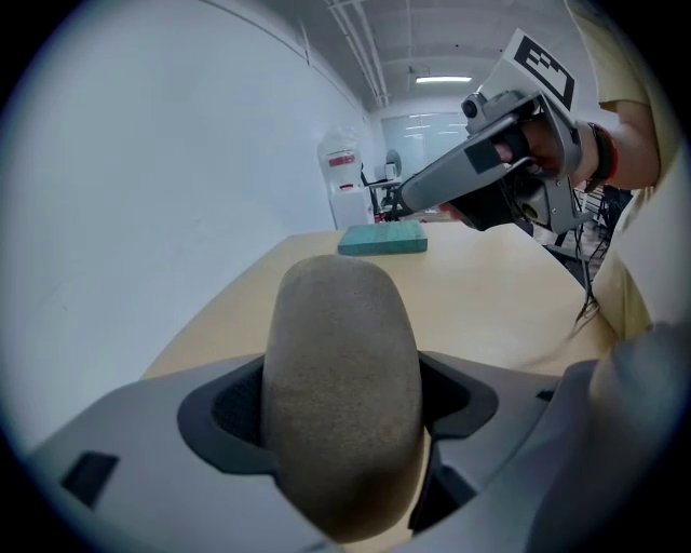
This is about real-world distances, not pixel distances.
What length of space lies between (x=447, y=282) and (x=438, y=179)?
27.0 cm

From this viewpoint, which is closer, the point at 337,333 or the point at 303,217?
the point at 337,333

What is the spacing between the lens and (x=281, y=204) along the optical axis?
783mm

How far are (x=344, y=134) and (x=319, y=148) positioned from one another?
0.737ft

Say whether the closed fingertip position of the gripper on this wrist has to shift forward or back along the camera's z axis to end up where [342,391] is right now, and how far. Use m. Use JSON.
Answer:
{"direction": "back", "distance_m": 0.055}

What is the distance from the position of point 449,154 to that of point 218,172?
2.326 feet

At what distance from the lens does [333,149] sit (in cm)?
107.1

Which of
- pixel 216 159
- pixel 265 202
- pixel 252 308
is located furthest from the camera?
pixel 265 202

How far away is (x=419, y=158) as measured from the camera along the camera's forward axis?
3906mm

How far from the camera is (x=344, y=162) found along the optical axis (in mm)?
1120

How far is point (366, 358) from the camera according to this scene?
2.45 inches

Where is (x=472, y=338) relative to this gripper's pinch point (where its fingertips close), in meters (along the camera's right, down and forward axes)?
(0.175, 0.041, 0.087)

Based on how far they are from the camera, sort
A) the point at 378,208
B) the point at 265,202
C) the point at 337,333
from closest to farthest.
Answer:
the point at 337,333, the point at 265,202, the point at 378,208

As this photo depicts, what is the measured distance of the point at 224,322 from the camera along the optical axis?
0.35 m

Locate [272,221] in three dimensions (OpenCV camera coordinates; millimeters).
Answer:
(-356, -251, 731)

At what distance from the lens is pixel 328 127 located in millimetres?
1252

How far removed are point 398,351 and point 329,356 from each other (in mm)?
31

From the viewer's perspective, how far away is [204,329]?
0.34m

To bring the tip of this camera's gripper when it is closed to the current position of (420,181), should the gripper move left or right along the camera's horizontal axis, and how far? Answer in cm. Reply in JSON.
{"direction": "right", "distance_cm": 4.3}

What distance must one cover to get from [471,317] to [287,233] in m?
0.85

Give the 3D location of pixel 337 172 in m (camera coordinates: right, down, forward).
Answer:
(-0.075, -0.801, 1.173)

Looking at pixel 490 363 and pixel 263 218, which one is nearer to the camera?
pixel 490 363

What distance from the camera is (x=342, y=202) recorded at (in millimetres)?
1263

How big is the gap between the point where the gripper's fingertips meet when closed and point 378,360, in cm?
5.1

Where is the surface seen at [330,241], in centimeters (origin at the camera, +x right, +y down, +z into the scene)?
(-6.2, -12.7, 62.7)

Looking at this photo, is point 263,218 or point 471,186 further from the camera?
point 263,218

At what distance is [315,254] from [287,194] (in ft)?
1.65
